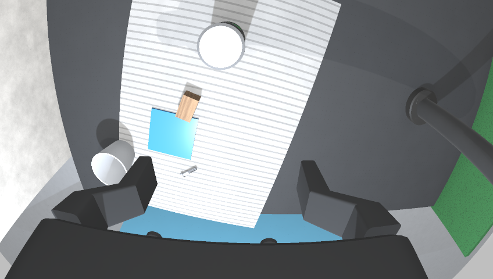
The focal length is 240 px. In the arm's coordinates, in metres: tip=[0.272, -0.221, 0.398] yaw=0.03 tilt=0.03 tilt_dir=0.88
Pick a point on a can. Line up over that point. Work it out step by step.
Can: at (221, 45)
Where the gripper would land: (239, 54)
Offset right in the picture ≈ -0.021 m
Offset up in the picture ≈ 0.032 m
Picture right, in the arm's axes = (cos(yaw), sin(yaw)) = (cos(0.03), sin(0.03)) = (1.000, 0.030)
Picture up, in the arm's axes = (-sin(yaw), cos(yaw)) = (-0.030, 1.000)
Move = offset right * picture right + offset up * picture up = -0.021 * (1.000, 0.030) + 0.032 * (-0.030, 1.000) = (-0.022, 0.031) m
Target = tip + move = (0.272, -0.221) + (-0.022, 0.031) = (0.250, -0.190) m
Length of the move = sqrt((-0.022)^2 + 0.031^2) = 0.038 m
Already lined up (within 0.02 m)? 0.038 >= 0.02, so no
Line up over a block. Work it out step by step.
Block: at (188, 106)
Where the gripper would land: (239, 54)
Offset right in the picture ≈ -0.096 m
Offset up in the picture ≈ -0.093 m
Picture right, in the arm's axes = (cos(yaw), sin(yaw)) = (cos(0.03), sin(0.03)) = (1.000, 0.030)
Picture up, in the arm's axes = (-sin(yaw), cos(yaw)) = (-0.030, 1.000)
Move = offset right * picture right + offset up * picture up = -0.096 * (1.000, 0.030) + (-0.093) * (-0.030, 1.000) = (-0.093, -0.096) m
Target = tip + move = (0.272, -0.221) + (-0.093, -0.096) = (0.179, -0.317) m
Length of the move = sqrt((-0.093)^2 + (-0.096)^2) = 0.134 m
Already lined up (within 0.02 m)? 0.134 >= 0.02, so no
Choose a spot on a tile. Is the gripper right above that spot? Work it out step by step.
Tile: at (171, 133)
Where the gripper would land: (239, 54)
Offset right in the picture ≈ -0.143 m
Offset up in the picture ≈ -0.164 m
Picture right, in the arm's axes = (cos(yaw), sin(yaw)) = (cos(0.03), sin(0.03)) = (1.000, 0.030)
Picture up, in the arm's axes = (-sin(yaw), cos(yaw)) = (-0.030, 1.000)
Move = offset right * picture right + offset up * picture up = -0.143 * (1.000, 0.030) + (-0.164) * (-0.030, 1.000) = (-0.138, -0.168) m
Target = tip + move = (0.272, -0.221) + (-0.138, -0.168) = (0.134, -0.389) m
Length of the move = sqrt((-0.138)^2 + (-0.168)^2) = 0.217 m
Lined up (within 0.02 m)? 0.217 >= 0.02, so no
